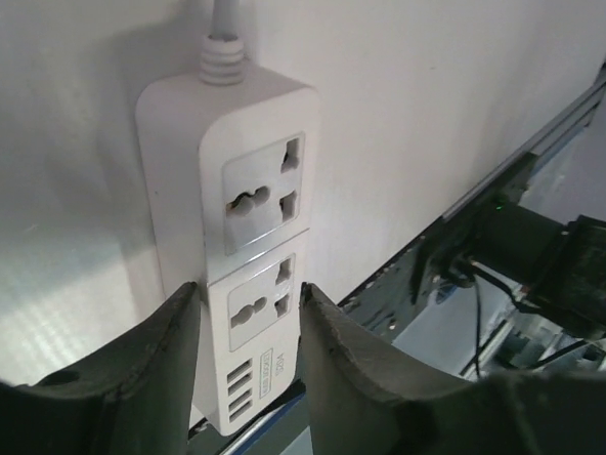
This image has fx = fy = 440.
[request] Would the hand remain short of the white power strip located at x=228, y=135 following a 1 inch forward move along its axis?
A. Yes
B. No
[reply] B
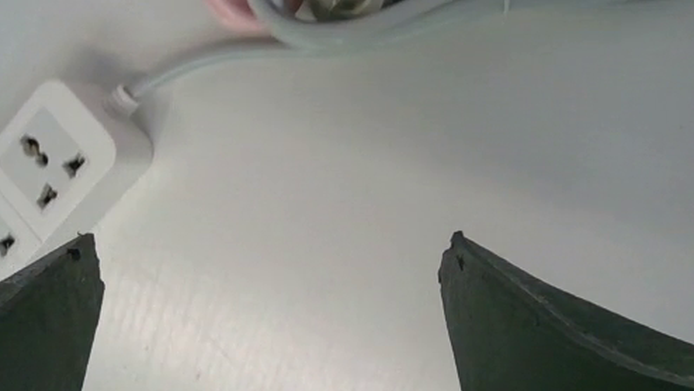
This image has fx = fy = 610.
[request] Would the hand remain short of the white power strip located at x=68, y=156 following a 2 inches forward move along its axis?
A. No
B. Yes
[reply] B
